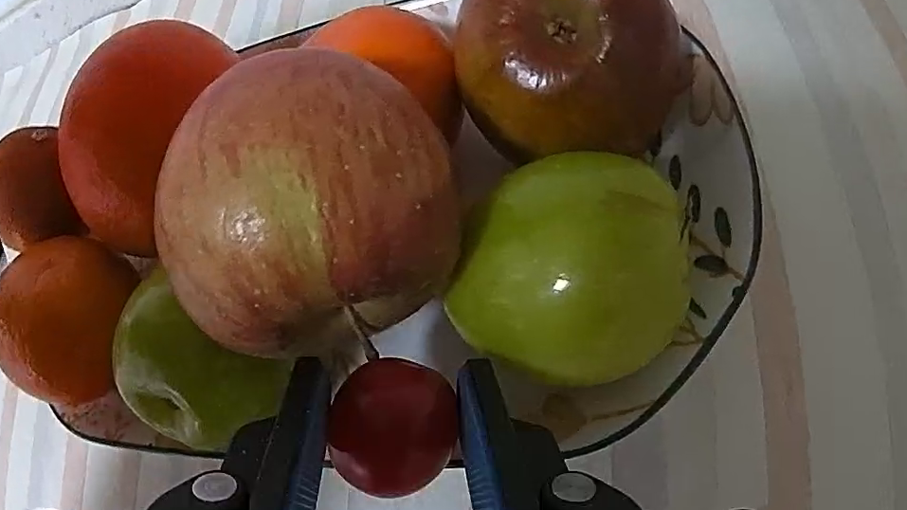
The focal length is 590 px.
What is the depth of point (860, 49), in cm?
15.7
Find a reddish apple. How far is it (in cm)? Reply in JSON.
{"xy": [308, 204], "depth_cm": 9.7}
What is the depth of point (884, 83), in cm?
14.8
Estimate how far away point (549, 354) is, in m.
0.12
